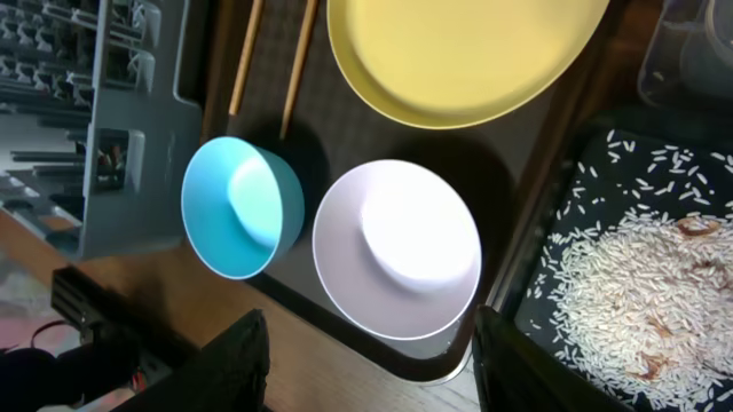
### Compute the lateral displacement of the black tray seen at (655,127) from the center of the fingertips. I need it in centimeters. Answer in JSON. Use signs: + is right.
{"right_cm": 16.6}

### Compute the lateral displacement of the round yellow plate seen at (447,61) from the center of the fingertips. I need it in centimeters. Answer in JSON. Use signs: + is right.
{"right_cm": 5.8}

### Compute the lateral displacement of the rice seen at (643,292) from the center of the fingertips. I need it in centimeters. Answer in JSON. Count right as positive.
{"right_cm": 16.2}

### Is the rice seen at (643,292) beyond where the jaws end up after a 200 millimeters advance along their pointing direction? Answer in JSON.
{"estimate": false}

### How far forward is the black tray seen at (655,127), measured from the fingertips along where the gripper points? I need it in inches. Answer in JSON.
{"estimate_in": 5.4}

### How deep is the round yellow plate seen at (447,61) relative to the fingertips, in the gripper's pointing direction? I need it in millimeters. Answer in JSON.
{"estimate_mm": 209}

